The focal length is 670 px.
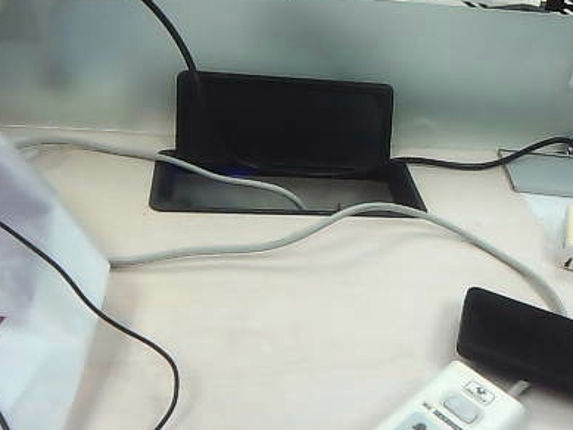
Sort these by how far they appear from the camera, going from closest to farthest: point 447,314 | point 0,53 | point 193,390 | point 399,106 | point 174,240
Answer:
point 193,390, point 447,314, point 174,240, point 0,53, point 399,106

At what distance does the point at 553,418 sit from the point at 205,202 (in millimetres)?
351

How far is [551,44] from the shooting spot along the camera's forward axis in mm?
709

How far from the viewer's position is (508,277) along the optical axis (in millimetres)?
572

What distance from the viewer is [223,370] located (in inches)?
18.23

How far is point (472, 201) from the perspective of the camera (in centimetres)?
67.6

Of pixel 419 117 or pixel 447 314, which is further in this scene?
pixel 419 117

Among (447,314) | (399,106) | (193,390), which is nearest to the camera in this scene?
(193,390)

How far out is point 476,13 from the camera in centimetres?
68.4

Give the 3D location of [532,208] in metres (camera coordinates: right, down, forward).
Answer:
(0.254, -0.007, 0.674)

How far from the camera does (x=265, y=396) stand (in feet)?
1.466

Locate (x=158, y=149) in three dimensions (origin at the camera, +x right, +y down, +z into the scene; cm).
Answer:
(-13.3, -6.8, 71.0)

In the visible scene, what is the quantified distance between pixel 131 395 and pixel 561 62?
0.569 metres

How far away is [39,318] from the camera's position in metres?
0.451

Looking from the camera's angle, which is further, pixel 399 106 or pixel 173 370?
pixel 399 106

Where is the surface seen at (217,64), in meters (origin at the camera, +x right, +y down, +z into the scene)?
(-0.071, -0.157, 0.699)

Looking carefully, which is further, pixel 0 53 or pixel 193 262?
pixel 0 53

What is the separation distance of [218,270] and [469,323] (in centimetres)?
20.5

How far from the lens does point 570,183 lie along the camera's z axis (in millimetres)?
716

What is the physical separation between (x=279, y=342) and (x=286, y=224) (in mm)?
150

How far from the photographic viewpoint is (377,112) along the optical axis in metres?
0.711

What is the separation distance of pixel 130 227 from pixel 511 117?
44.7 centimetres

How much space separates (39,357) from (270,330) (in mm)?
156
